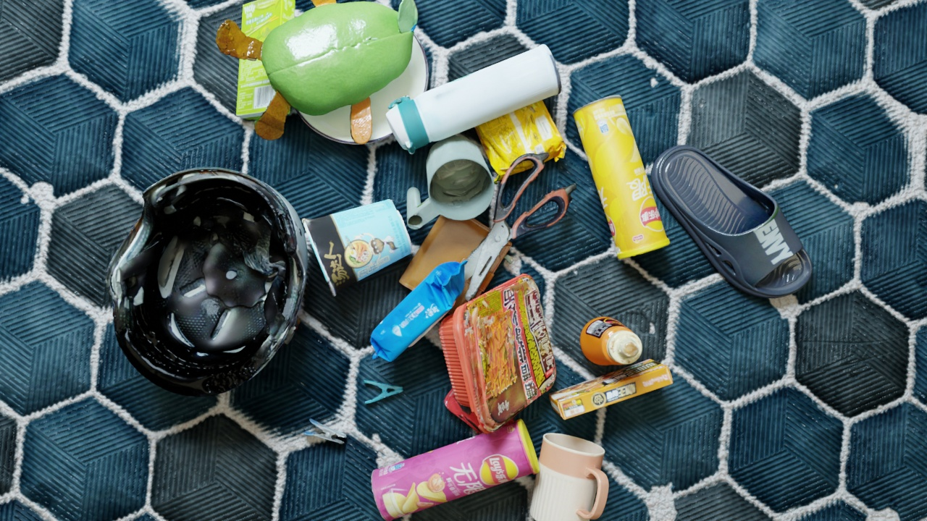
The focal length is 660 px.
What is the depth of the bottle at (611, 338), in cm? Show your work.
Edges: (579, 340), (641, 341)
Actual size ≈ 8.0 cm
Size in pixels = √((641 - 579)² + (341 - 340)²) = 62 px
Distance from the camera = focal length · actual size / size in pixels = 660 · 8.0 / 62 = 85.2 cm
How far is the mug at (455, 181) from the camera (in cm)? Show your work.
Edges: (455, 135), (455, 220)
Actual size ≈ 11.2 cm
Size in pixels = 220 - 135 = 85 px
Distance from the camera = focal length · actual size / size in pixels = 660 · 11.2 / 85 = 87.0 cm
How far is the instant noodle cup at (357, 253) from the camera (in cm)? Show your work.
Edges: (316, 259), (404, 222)
Actual size ≈ 12.6 cm
Size in pixels = √((404 - 316)² + (259 - 222)²) = 95 px
Distance from the camera = focal length · actual size / size in pixels = 660 · 12.6 / 95 = 87.5 cm
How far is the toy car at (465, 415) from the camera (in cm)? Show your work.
Edges: (447, 392), (484, 432)
Actual size ≈ 7.4 cm
Size in pixels = √((484 - 447)² + (432 - 392)²) = 54 px
Distance from the camera = focal length · actual size / size in pixels = 660 · 7.4 / 54 = 90.4 cm
